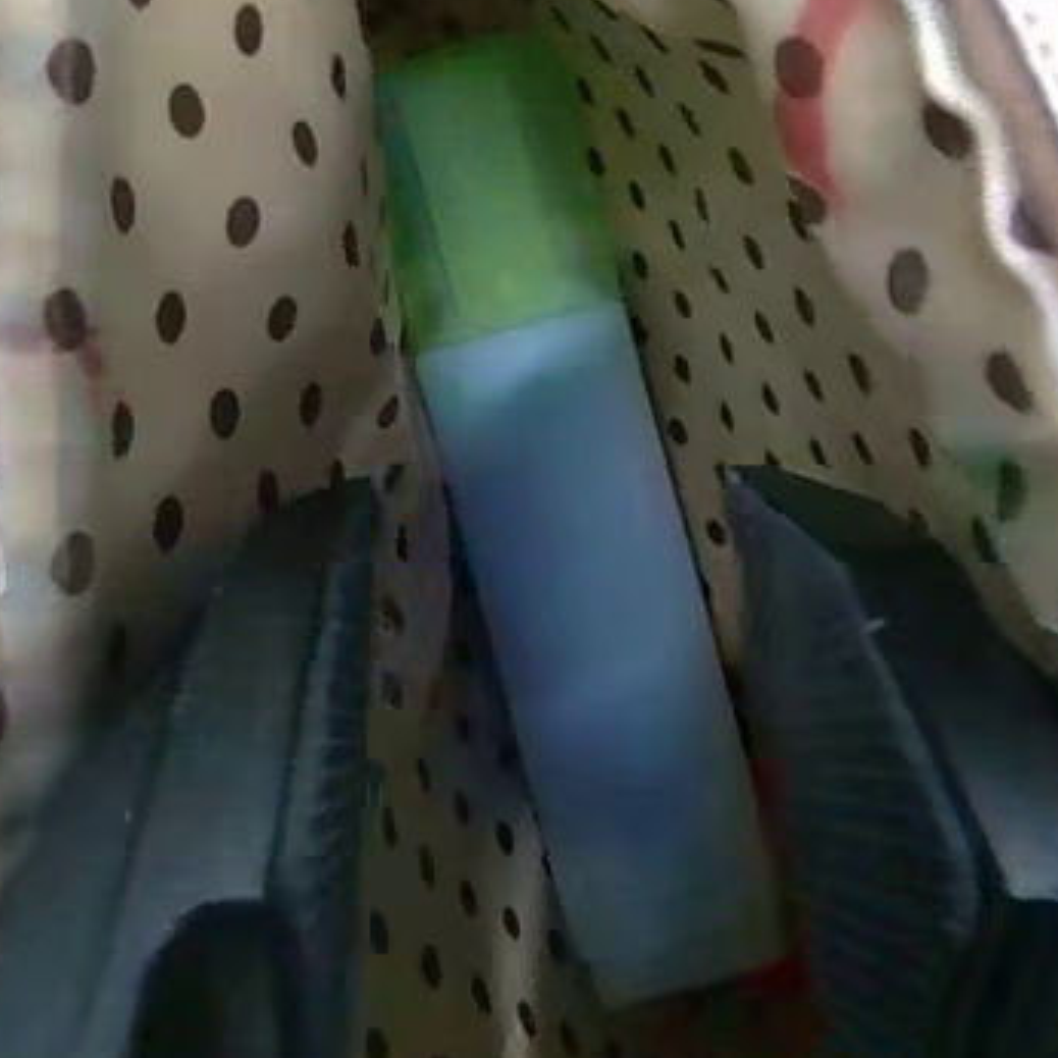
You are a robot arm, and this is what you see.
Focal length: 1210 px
- How long is the marker, as best you can tell? In inches, please. Tell me briefly.
- Approximately 4 inches.
- Am I right that the marker is wider than 1.9 inches? Yes or no?
- No
